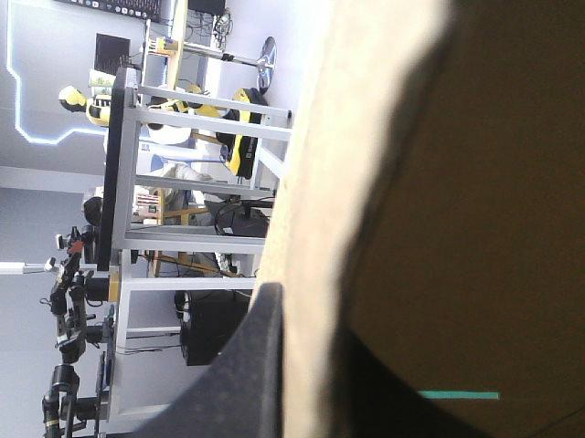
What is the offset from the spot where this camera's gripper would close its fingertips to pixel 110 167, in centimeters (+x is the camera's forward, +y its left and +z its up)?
(179.1, 75.3, 15.5)

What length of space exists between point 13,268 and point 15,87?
367.3 cm

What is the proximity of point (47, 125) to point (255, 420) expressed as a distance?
6.534 meters

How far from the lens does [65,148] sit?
5900mm

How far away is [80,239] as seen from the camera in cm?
216.4

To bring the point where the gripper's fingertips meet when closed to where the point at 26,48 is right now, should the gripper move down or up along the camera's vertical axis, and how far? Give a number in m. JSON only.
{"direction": "up", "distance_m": 1.821}

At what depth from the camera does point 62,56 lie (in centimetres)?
562.0

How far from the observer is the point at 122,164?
1.951 metres

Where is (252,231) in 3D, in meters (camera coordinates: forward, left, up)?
(2.864, 0.229, -0.221)

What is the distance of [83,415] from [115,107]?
1571 mm

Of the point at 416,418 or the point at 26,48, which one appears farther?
the point at 26,48

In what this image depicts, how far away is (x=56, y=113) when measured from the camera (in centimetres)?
576.2

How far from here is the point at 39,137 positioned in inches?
227.76

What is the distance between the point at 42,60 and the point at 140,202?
3.169 meters

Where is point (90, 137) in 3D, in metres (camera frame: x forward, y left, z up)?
(5.958, 2.600, 0.779)

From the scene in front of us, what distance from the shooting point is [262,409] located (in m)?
0.064

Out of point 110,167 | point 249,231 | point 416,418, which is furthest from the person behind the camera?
point 249,231

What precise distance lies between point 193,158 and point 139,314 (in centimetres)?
217.6

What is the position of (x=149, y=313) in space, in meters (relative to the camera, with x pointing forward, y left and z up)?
(3.083, 0.945, -0.795)

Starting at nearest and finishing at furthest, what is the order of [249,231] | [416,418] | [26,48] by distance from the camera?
[416,418] → [249,231] → [26,48]

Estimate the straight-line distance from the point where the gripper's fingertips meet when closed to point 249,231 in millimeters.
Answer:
2758

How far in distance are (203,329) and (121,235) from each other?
2.537ft

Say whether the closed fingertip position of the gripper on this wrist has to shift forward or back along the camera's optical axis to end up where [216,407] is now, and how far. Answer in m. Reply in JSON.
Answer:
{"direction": "back", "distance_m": 0.055}

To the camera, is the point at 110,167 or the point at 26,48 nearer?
the point at 110,167

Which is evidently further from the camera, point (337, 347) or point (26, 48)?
point (26, 48)

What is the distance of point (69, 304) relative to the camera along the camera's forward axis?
2.395 meters

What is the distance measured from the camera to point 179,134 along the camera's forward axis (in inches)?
194.41
